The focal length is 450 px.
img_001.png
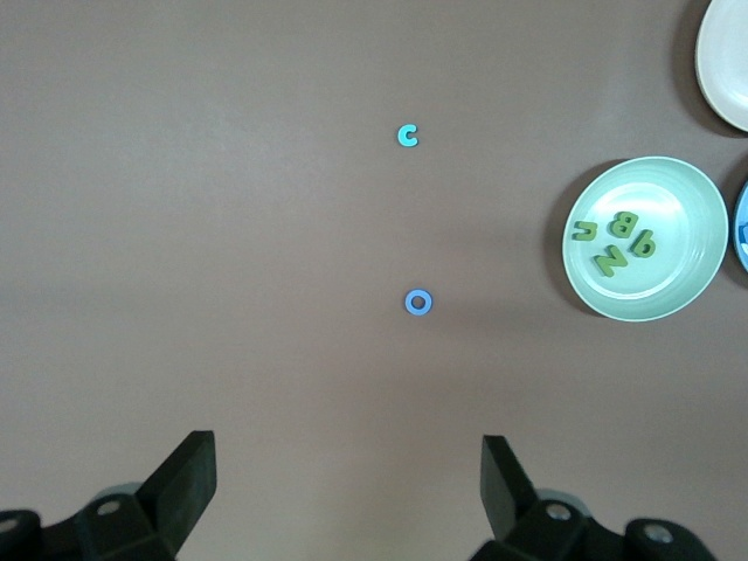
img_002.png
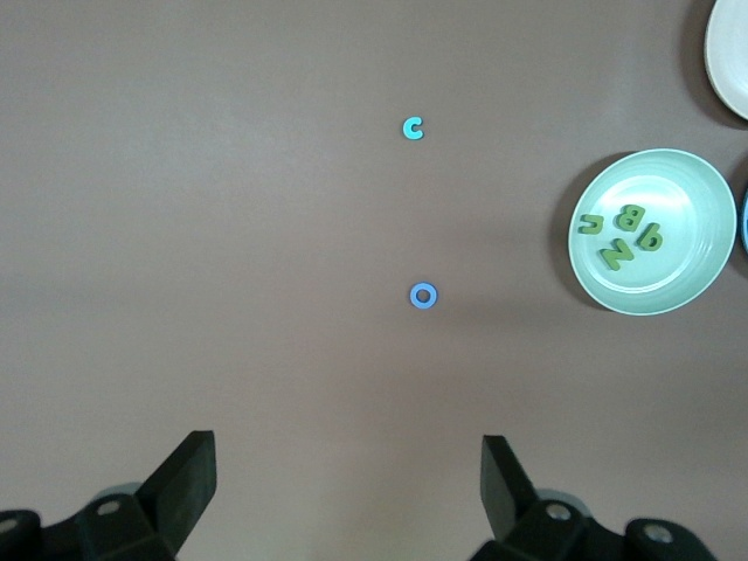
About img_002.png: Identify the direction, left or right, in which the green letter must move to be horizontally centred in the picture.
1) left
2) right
1

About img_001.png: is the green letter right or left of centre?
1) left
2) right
2

